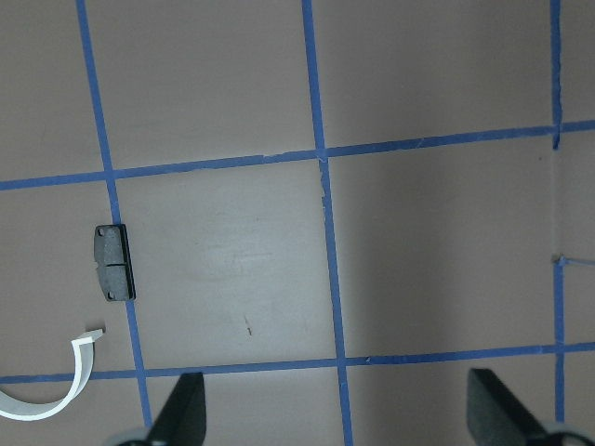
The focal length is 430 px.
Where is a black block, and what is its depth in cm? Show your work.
Location: (114, 263)
Endpoints: (107, 225), (119, 301)
Size in the image = √((119 - 107)² + (301 - 225)²) = 77 px
True size ≈ 8.9 cm
Distance from the camera = focal length · true size / size in the image = 430 · 8.9 / 77 = 49.7 cm
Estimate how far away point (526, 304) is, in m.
0.468
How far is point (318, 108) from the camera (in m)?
0.455
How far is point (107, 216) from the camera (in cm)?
49.2
